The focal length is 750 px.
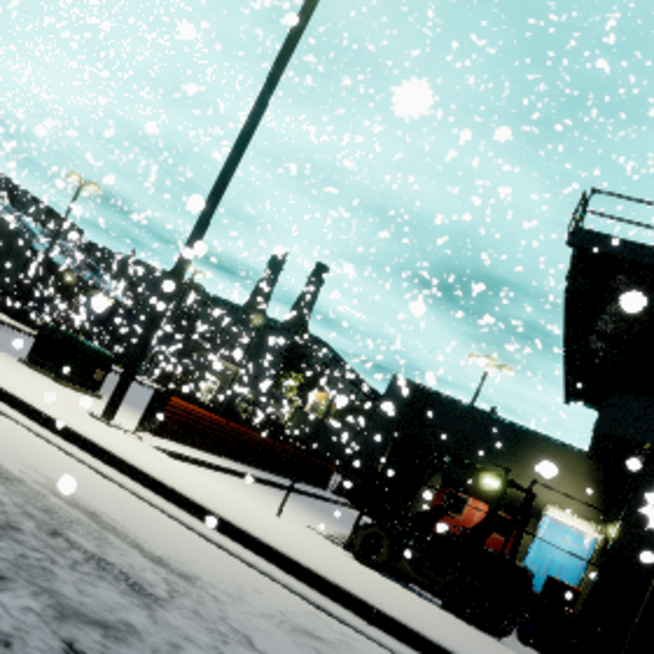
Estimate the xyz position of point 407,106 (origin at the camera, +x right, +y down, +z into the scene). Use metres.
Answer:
(0.23, -0.72, 2.55)

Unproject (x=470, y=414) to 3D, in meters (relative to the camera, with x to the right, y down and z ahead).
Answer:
(4.65, 3.09, 27.84)

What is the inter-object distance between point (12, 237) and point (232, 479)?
2260 cm

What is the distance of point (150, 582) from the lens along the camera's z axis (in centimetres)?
555

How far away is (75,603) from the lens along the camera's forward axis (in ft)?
14.0

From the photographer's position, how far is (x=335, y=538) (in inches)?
541

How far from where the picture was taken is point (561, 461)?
26.7m

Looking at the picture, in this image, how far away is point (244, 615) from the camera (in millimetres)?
6045

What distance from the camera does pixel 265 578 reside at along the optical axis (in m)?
7.99

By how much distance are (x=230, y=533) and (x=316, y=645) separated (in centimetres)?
258

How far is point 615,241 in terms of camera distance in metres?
15.7

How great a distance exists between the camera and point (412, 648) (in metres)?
7.93

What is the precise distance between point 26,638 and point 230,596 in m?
3.11

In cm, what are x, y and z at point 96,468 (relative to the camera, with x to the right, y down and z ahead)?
(-291, 177, 893)

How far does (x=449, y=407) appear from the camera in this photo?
2808 centimetres

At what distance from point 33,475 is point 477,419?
22.2 m
